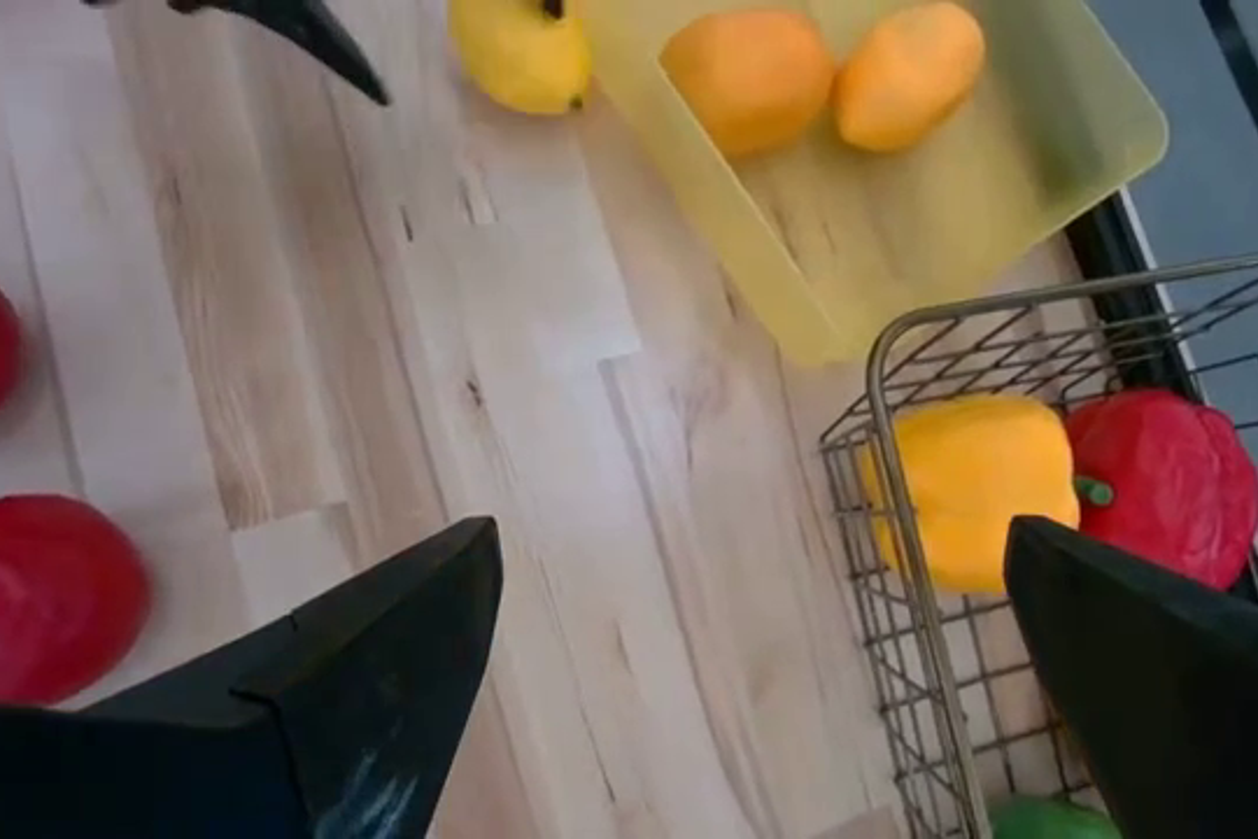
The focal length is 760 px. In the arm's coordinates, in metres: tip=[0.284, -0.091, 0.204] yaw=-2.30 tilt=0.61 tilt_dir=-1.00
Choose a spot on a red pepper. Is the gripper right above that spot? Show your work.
Red pepper: at (1163, 476)
Going straight down, the gripper lands at: (619, 585)
Gap right in the picture ≈ 0.202 m
Gap up in the picture ≈ 0.040 m
Picture right, in the arm's axes = (cos(yaw), sin(yaw)) = (cos(-2.30), sin(-2.30)) = (-0.666, -0.746)
Picture up, in the arm's axes = (-sin(yaw), cos(yaw)) = (0.746, -0.666)
Move = gap right × picture right + gap up × picture up = 0.202 × (-0.666, -0.746) + 0.040 × (0.746, -0.666) = (-0.105, -0.177) m
Target = tip + move = (0.284, -0.091) + (-0.105, -0.177) = (0.179, -0.268) m
Distance to move = √((-0.105)² + (-0.177)²) = 0.206 m
Lined up (within 0.02 m)? 0.206 ≥ 0.02, so no
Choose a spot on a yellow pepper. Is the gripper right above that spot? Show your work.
Yellow pepper: at (972, 488)
Going straight down, the gripper lands at: (619, 585)
Gap right in the picture ≈ 0.121 m
Gap up in the picture ≈ 0.033 m
Picture right, in the arm's axes = (cos(yaw), sin(yaw)) = (cos(-2.30), sin(-2.30)) = (-0.666, -0.746)
Picture up, in the arm's axes = (-sin(yaw), cos(yaw)) = (0.746, -0.666)
Move = gap right × picture right + gap up × picture up = 0.121 × (-0.666, -0.746) + 0.033 × (0.746, -0.666) = (-0.056, -0.112) m
Target = tip + move = (0.284, -0.091) + (-0.056, -0.112) = (0.228, -0.203) m
Distance to move = √((-0.056)² + (-0.112)²) = 0.125 m
Lined up (within 0.02 m)? 0.125 ≥ 0.02, so no
